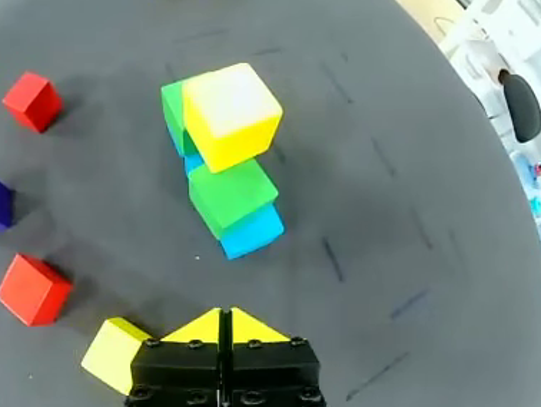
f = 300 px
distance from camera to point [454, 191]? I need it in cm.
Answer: 24.4 cm
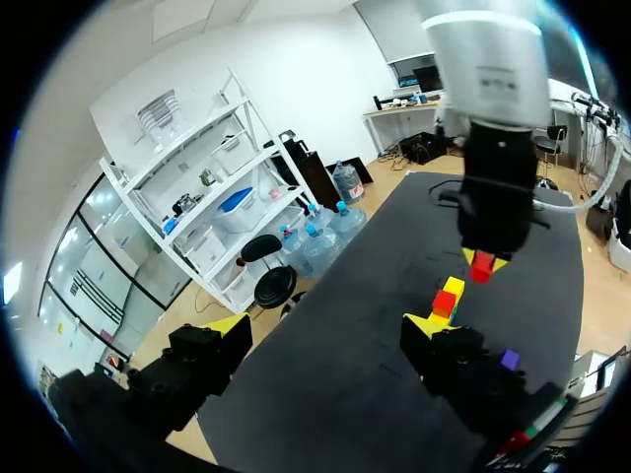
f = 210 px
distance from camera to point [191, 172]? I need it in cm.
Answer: 143.7 cm
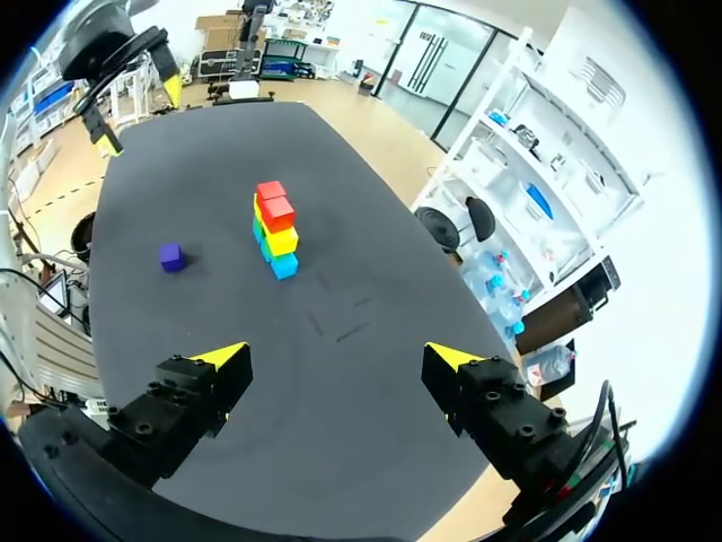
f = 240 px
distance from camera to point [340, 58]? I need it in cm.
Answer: 326.6 cm
